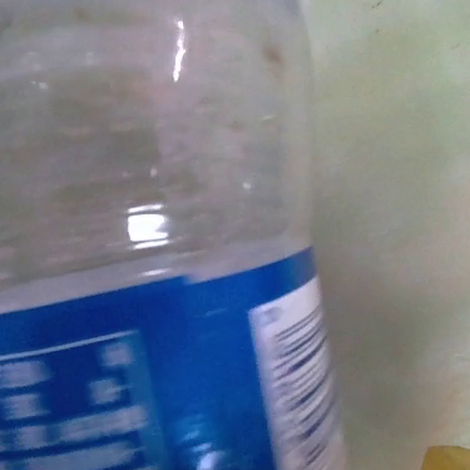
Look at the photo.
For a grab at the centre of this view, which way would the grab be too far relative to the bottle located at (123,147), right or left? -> right
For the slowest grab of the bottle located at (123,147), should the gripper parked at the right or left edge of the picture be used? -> right
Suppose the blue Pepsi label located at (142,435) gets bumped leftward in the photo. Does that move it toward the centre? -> no
